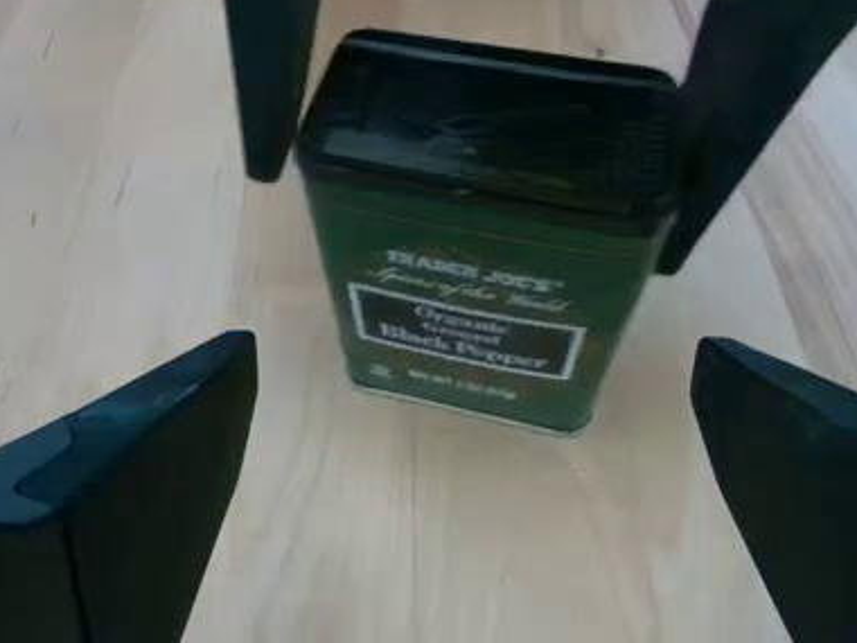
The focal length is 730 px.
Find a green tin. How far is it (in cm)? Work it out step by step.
Position in the image: (486, 161)
Edge pixels: (312, 209), (654, 256)
Size in pixels = √((654 − 312)² + (256 − 209)²) = 345 px
True size ≈ 5.3 cm
Distance = focal length × true size ÷ size in pixels = 730 × 5.3 ÷ 345 = 11.2 cm
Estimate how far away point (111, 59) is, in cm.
24.6
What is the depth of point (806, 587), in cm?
8.0
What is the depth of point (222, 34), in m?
0.252
